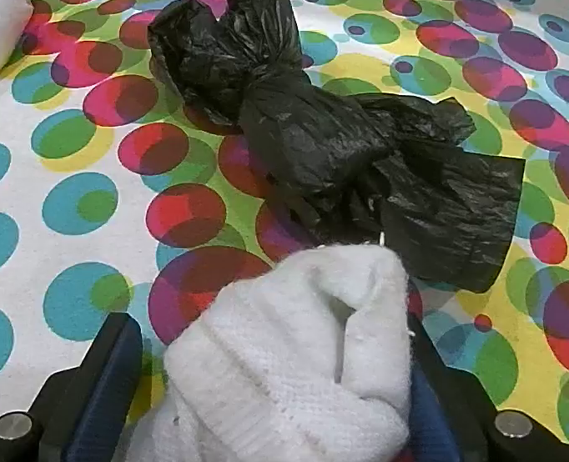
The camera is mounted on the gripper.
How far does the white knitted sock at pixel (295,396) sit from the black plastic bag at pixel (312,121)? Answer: The direct distance between the black plastic bag at pixel (312,121) and the white knitted sock at pixel (295,396) works out to 0.068 meters.
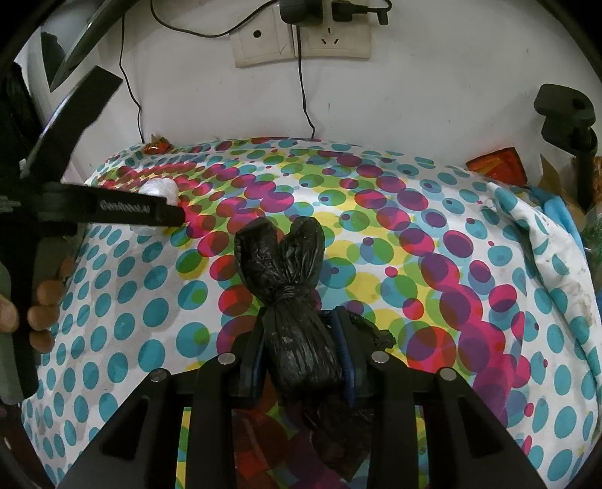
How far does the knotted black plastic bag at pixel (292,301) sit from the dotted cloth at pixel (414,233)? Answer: The direct distance between the dotted cloth at pixel (414,233) and the knotted black plastic bag at pixel (292,301) works out to 0.113 meters.
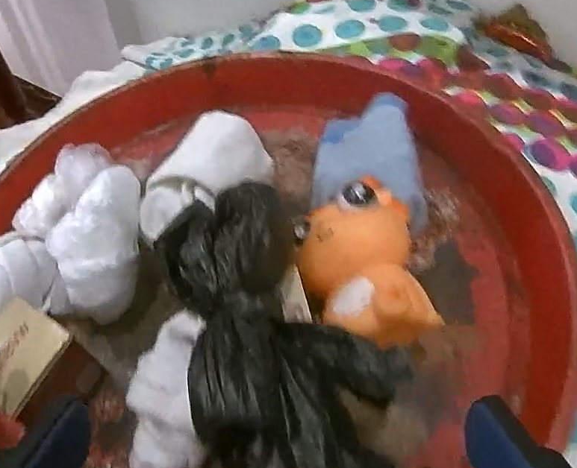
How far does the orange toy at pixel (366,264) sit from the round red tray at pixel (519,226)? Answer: The direct distance between the round red tray at pixel (519,226) and the orange toy at pixel (366,264) works out to 0.096 meters.
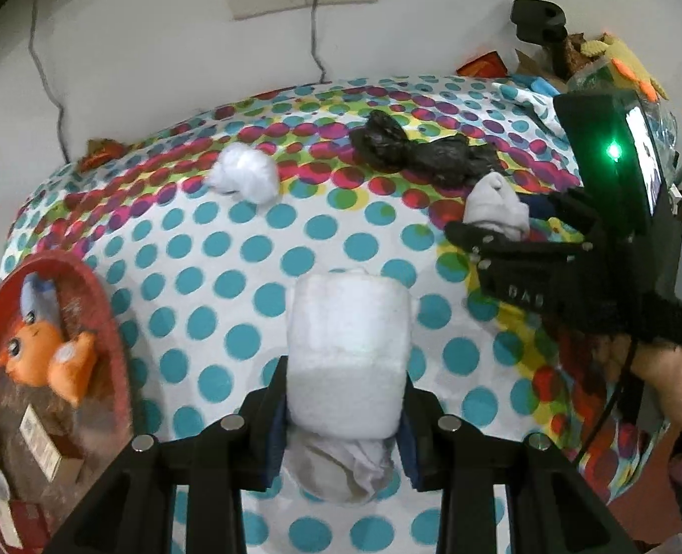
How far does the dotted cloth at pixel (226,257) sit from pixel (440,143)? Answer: The direct distance between pixel (440,143) and the dotted cloth at pixel (226,257) works out to 0.193 meters.
